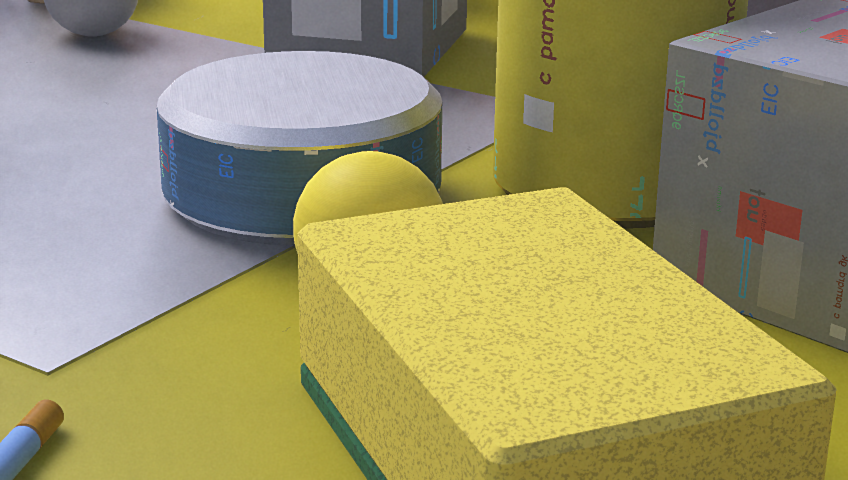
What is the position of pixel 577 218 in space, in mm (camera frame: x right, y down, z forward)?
(35, -5, 337)

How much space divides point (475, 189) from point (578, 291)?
0.549ft

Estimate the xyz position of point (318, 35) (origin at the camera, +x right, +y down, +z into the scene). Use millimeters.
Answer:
(-41, -79, 571)

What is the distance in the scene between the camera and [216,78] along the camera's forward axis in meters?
0.449

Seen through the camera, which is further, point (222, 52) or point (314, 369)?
point (222, 52)

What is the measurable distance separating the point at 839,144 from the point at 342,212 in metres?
0.120

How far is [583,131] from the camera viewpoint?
1.392 ft

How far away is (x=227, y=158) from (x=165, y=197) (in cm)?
3.8

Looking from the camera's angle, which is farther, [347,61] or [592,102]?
[347,61]

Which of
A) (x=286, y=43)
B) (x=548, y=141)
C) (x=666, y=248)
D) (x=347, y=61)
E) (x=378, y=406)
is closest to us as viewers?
(x=378, y=406)

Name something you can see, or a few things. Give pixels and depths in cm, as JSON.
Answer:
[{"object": "can", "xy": [285, 133], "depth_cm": 40.7}]

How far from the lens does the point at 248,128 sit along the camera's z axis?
0.408 meters

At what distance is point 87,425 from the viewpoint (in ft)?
1.081

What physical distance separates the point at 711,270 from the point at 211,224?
0.461 feet

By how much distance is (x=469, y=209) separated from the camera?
341 millimetres

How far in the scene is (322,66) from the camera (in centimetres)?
46.2

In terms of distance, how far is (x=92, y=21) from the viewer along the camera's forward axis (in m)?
0.603

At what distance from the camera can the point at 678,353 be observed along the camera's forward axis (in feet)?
0.908
